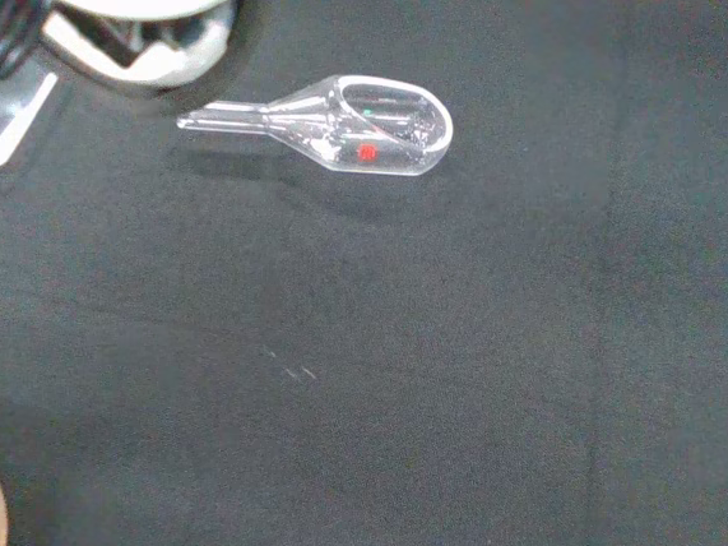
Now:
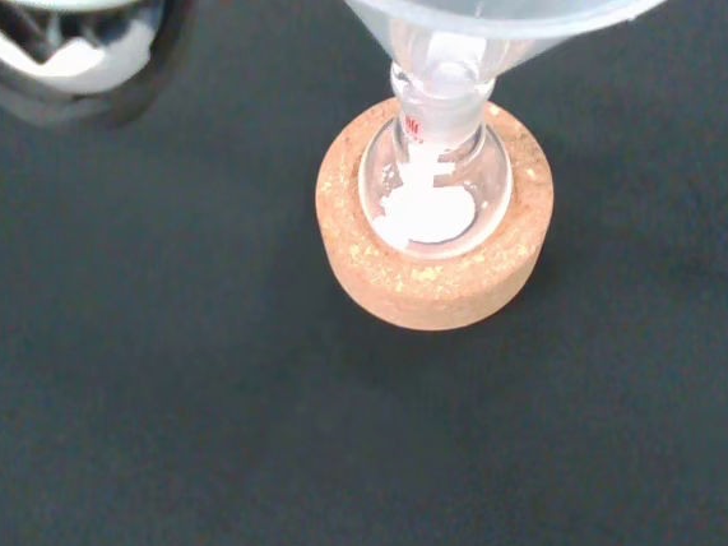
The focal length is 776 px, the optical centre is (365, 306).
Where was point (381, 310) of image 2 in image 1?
out of view
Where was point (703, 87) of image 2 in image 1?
[207, 324]
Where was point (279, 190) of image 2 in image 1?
out of view
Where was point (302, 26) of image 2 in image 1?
out of view
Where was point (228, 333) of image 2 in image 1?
out of view
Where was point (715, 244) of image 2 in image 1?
[214, 511]
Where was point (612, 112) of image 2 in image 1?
[106, 367]
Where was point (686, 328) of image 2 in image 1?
out of view
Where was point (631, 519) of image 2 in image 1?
out of view
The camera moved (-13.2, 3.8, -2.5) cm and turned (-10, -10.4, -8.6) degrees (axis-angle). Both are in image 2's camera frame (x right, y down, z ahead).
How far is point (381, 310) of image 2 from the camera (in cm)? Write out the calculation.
Match in image 1: out of view, so can't triangulate
Estimated depth: about 27.1 cm
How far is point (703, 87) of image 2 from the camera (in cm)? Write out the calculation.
Match in image 1: (207, 324)
Lens distortion: small
Corrected for the turn = (207, 324) rotated by (10, 10.4, 8.6) degrees = (358, 176)
Shift in x = 358 - 703 = -345 px
Pixels from centre = 358 - 365 = -7 px
Depth = (focal length * move right - pixels from centre * move ahead) / shift = (776 * (-13.2) - (-7) * (-2.5)) / (-345) = (-10243.2 - 17.5) / (-345) = -10260.7 / (-345) = 29.7 cm
